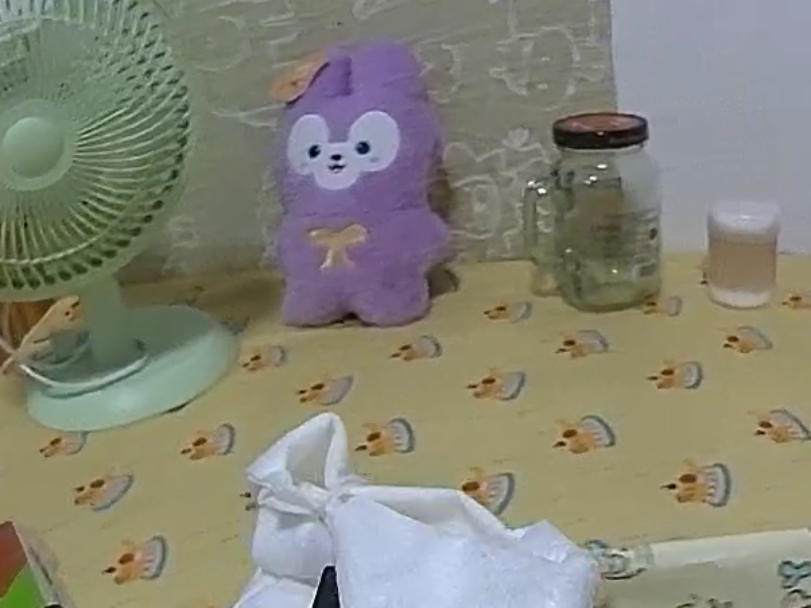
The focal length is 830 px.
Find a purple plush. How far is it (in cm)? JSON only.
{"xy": [361, 235], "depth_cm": 61.4}
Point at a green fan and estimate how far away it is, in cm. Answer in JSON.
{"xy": [24, 126], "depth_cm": 40.7}
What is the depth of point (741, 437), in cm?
46.0
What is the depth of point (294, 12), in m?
0.638
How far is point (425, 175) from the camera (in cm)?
62.7
